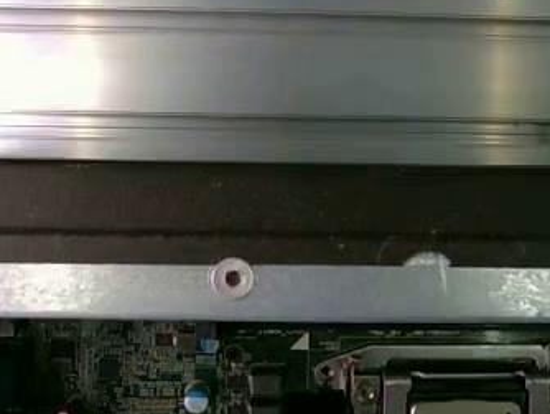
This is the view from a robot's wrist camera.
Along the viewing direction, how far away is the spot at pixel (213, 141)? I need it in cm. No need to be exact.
I'd estimate 26 cm.
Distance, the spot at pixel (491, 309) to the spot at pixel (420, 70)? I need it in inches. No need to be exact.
It's about 8 in.
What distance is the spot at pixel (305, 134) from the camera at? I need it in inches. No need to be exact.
Somewhere near 10 in.
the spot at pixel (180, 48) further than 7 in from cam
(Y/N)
Y
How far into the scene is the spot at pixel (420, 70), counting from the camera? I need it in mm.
It's about 259 mm away.
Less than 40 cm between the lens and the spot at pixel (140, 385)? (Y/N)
Y
